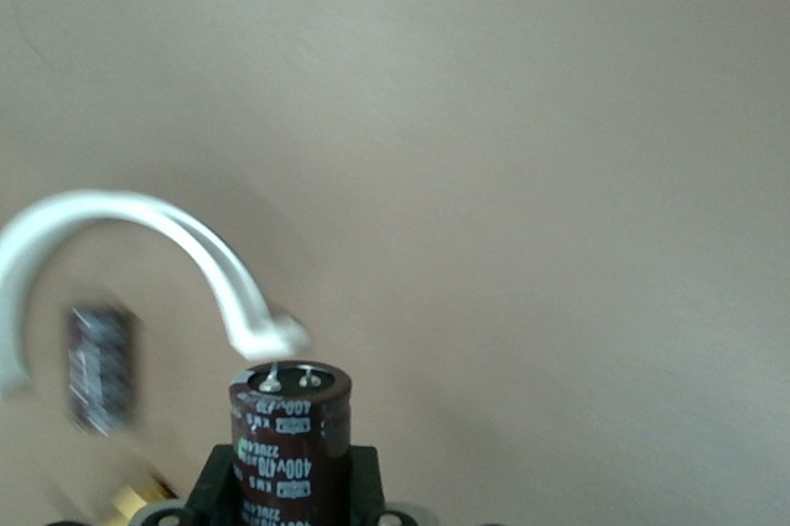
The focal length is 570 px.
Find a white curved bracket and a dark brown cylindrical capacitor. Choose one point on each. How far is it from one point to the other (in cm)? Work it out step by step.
White curved bracket: at (46, 224), depth ≈ 29.0 cm
Dark brown cylindrical capacitor: at (289, 405), depth ≈ 13.3 cm
Gap in the image plane ≈ 14.8 cm
Depth gap = 29.0 - 13.3 = 15.7 cm
Straight-line distance = √(gap in the image plane² + depth gap²) = √(14.8² + 15.7²) = 21.6 cm
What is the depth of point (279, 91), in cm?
27.1
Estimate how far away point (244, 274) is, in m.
0.28
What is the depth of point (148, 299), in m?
0.30
